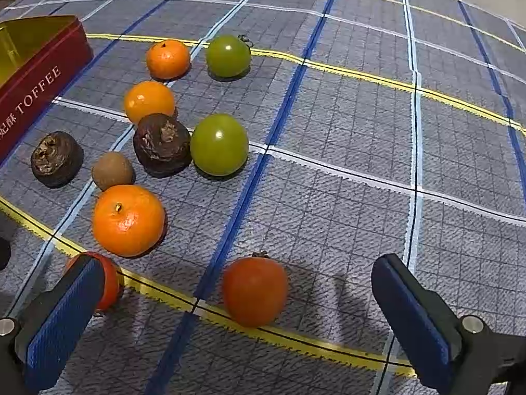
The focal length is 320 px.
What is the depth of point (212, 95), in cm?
25.1
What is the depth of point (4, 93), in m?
0.208
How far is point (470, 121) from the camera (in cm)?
22.1
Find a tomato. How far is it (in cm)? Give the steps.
Pixel: (219, 147)
Opposite edges: (219, 113), (219, 176)
Span in pixels = 176 - 113 = 63 px
True span ~ 3.6 cm
Distance from the camera = focal length * true span / span in pixels = 320 * 3.6 / 63 = 18.3 cm
